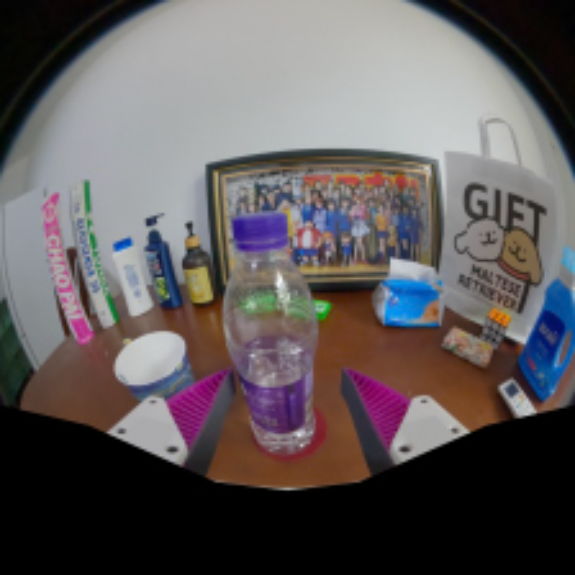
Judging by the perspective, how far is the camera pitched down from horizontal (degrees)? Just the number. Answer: 24
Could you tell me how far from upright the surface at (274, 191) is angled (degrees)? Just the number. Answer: 13
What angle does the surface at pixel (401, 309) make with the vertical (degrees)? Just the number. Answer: 26
